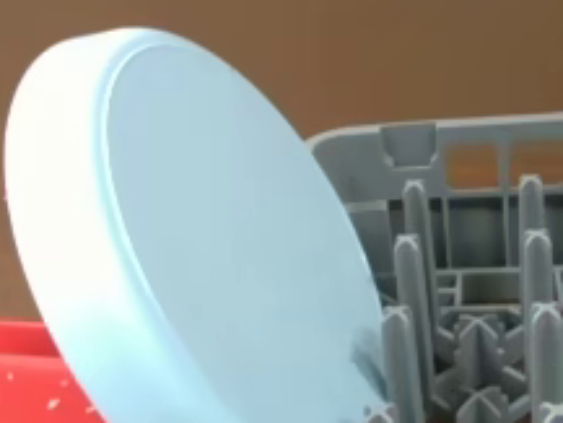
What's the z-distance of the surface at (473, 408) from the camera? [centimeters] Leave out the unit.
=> 34.1
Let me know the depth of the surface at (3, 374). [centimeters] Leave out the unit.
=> 46.1
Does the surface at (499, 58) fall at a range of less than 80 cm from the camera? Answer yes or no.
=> yes
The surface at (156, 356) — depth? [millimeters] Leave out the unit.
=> 208
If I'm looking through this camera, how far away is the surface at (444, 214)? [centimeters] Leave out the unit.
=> 43.5
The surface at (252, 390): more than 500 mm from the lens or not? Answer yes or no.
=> no
